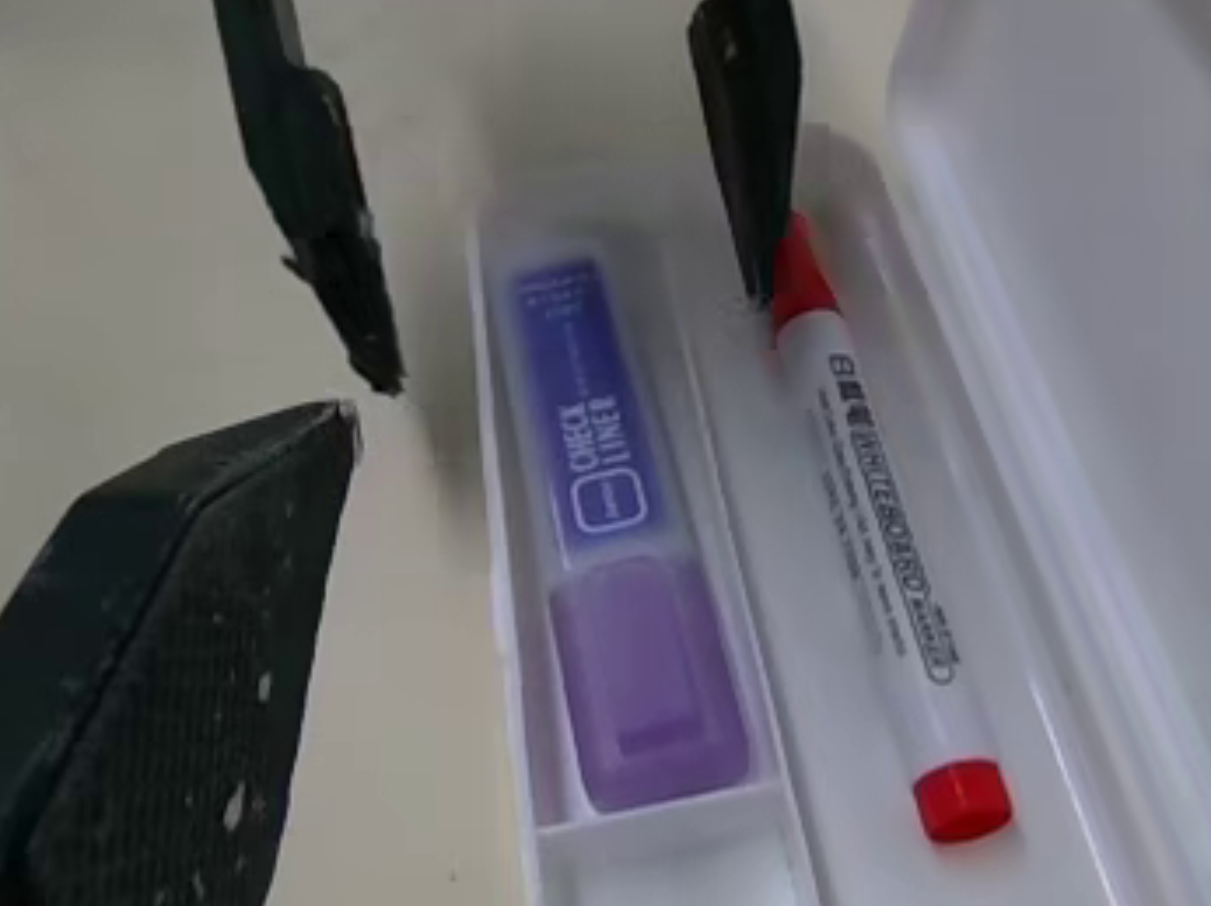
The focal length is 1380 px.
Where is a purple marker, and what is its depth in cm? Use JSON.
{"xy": [652, 694], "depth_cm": 21.6}
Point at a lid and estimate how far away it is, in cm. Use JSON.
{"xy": [1163, 215], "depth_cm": 20.0}
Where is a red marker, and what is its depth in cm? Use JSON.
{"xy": [946, 746], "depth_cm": 20.6}
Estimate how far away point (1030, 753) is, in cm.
21.1
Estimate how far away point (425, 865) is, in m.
0.21
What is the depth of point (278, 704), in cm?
8.5
